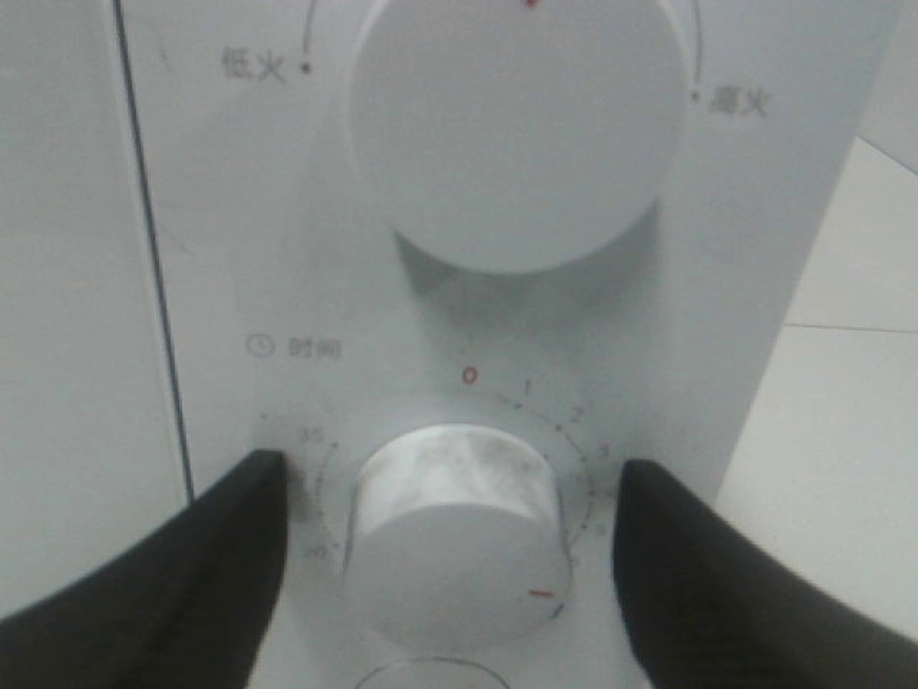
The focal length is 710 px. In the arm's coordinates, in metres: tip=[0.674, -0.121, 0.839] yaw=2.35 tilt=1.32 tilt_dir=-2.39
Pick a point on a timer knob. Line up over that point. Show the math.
Timer knob: pixel (459, 538)
Going straight down, the gripper lands at: (460, 504)
Gap right in the image ≈ -0.001 m
Gap up in the image ≈ -0.011 m
Image right, in the arm's axes = (cos(yaw), sin(yaw)) = (cos(2.35), sin(2.35)) = (-0.703, 0.711)
Image up, in the arm's axes = (-sin(yaw), cos(yaw)) = (-0.711, -0.703)
Move = gap right × image right + gap up × image up = -0.001 × (-0.703, 0.711) + (-0.011) × (-0.711, -0.703) = (0.009, 0.007) m
Target = tip + move = (0.674, -0.121) + (0.009, 0.007) = (0.683, -0.114) m
Length of the move = √(0.009² + 0.007²) = 0.011 m
Lined up already (within 0.02 m)? 0.011 < 0.02, so yes
